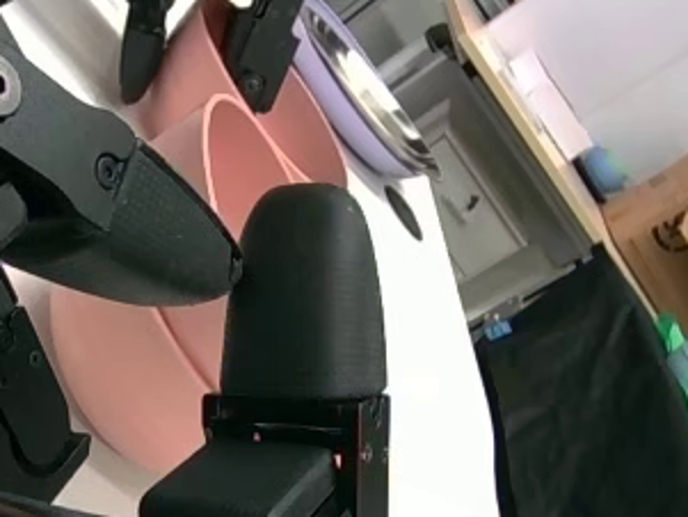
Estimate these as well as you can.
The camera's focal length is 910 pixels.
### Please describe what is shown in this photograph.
Black robotic gripper parts are positioned around pink containers on a white surface, with a round purple and silver object beside them and a room with a wooden-edged counter and dark fabric in the background.

### Looking at this photo, what's the depth of point (634, 94)?
roughly 229cm

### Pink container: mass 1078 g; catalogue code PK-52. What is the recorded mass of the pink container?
1078 g

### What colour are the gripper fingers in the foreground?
Black

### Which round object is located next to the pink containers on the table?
A purple object with a shiny metallic inside

### What's the distance to the cardboard box near (677, 225) from the camera position?
roughly 201cm

